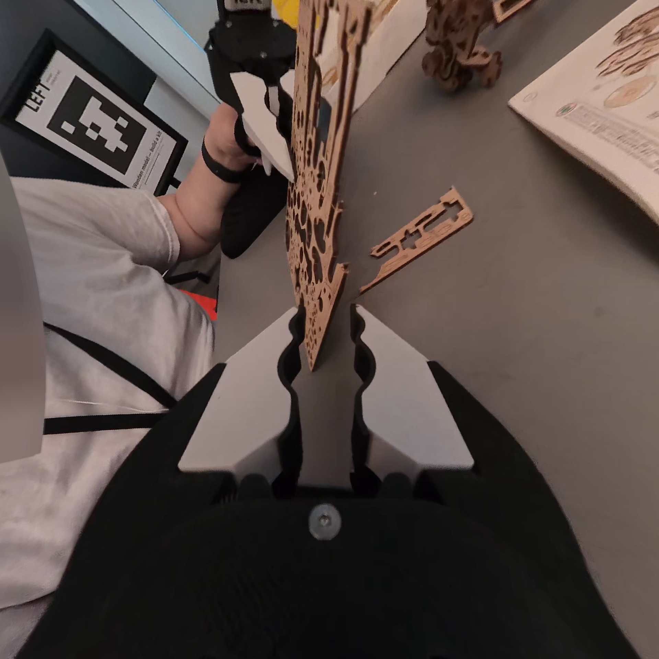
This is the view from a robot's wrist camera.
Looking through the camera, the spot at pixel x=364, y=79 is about 27.6 centimeters away.
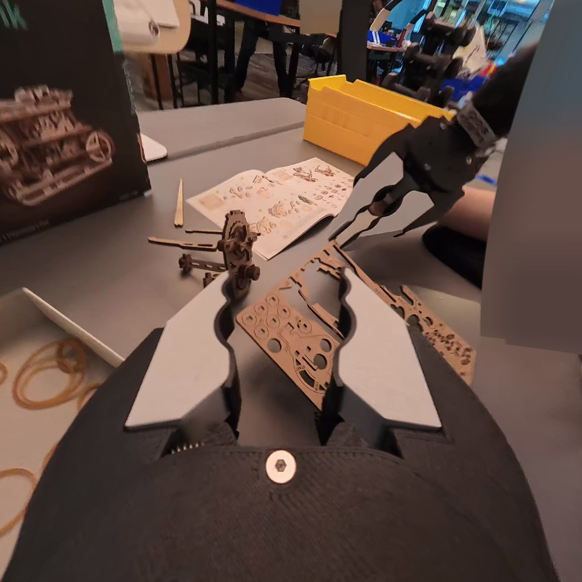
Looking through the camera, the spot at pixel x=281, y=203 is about 33.5 centimeters away.
